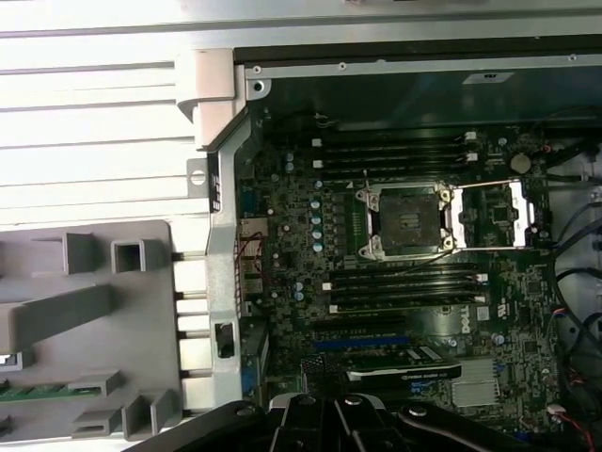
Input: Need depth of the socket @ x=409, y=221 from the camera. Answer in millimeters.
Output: 363 mm
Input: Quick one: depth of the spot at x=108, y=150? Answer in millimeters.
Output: 382 mm
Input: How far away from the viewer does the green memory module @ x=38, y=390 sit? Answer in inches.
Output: 14.0 in
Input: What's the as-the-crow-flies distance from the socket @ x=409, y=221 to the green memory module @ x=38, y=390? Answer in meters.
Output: 0.394 m
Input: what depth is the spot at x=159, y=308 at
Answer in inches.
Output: 14.7 in
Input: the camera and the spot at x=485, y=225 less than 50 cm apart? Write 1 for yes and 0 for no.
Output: 1
